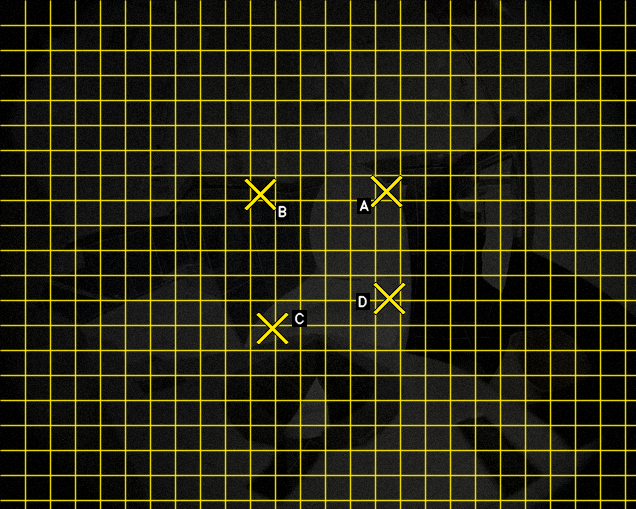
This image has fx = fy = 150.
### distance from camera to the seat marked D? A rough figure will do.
The depth is 38 cm.

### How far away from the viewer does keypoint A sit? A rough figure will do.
It's 47 cm away.

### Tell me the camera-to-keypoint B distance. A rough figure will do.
67 cm from the camera.

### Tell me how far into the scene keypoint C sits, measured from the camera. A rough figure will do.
Its depth is about 35 cm.

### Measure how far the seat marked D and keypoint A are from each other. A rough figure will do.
About 35 cm, straight-line.

